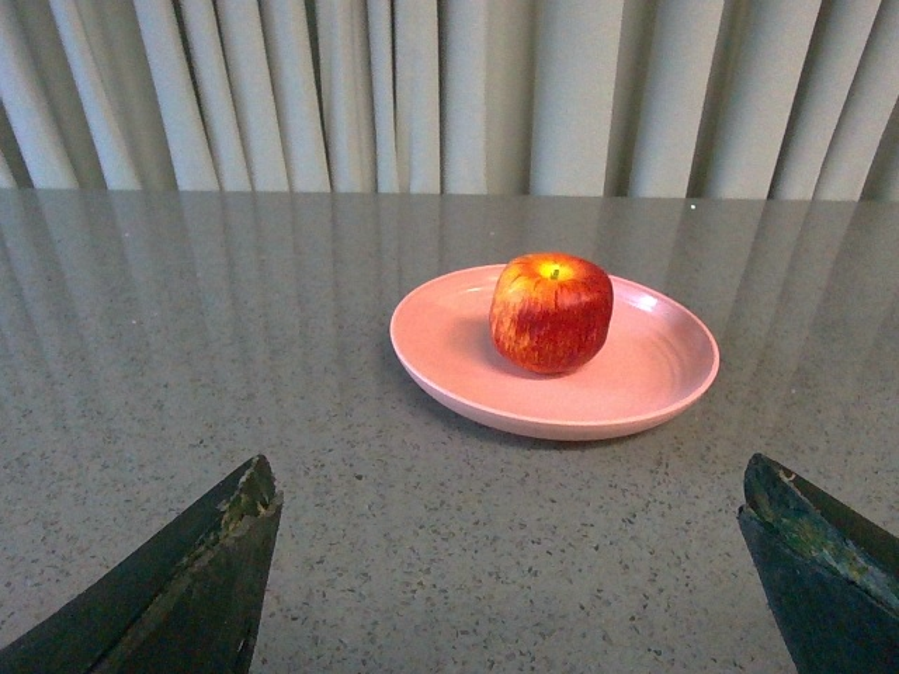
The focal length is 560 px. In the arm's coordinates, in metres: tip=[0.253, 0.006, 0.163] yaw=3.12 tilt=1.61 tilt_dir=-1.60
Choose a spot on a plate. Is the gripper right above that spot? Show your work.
Plate: at (660, 379)
Going straight down, the gripper lands: below the image
Offset right in the image ≈ 0.121 m
Offset up in the image ≈ 0.202 m
Image right, in the arm's axes = (cos(yaw), sin(yaw)) = (cos(3.12), sin(3.12)) = (-1.000, 0.022)
Image up, in the arm's axes = (-sin(yaw), cos(yaw)) = (-0.022, -1.000)
Move = offset right × image right + offset up × image up = 0.121 × (-1.000, 0.022) + 0.202 × (-0.022, -1.000) = (-0.125, -0.199) m
Goal = tip + move = (0.253, 0.006) + (-0.125, -0.199) = (0.128, -0.193) m
Length of the move = √((-0.125)² + (-0.199)²) = 0.235 m
Lined up (within 0.02 m)? 0.235 ≥ 0.02, so no
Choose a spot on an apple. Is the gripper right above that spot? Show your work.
Apple: at (551, 312)
Going straight down, the gripper lands: below the image
Offset right in the image ≈ 0.048 m
Offset up in the image ≈ 0.192 m
Image right, in the arm's axes = (cos(yaw), sin(yaw)) = (cos(3.12), sin(3.12)) = (-1.000, 0.022)
Image up, in the arm's axes = (-sin(yaw), cos(yaw)) = (-0.022, -1.000)
Move = offset right × image right + offset up × image up = 0.048 × (-1.000, 0.022) + 0.192 × (-0.022, -1.000) = (-0.052, -0.191) m
Goal = tip + move = (0.253, 0.006) + (-0.052, -0.191) = (0.201, -0.185) m
Length of the move = √((-0.052)² + (-0.191)²) = 0.198 m
Lined up (within 0.02 m)? 0.198 ≥ 0.02, so no
